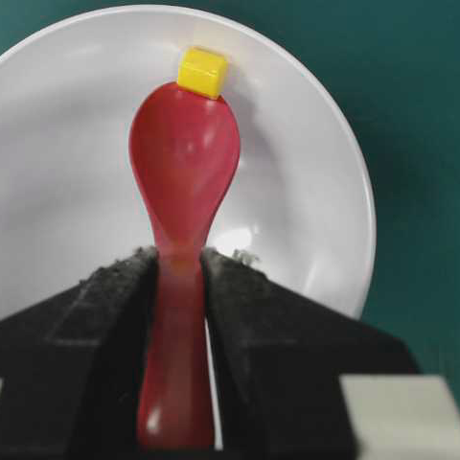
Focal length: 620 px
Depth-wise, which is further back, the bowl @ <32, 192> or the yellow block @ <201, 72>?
Looks like the bowl.
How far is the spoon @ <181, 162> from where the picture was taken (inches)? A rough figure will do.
Its depth is about 7 inches.
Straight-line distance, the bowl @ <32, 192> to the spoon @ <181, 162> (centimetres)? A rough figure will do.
Close to 8 centimetres.
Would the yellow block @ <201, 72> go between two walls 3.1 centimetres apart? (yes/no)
Yes.
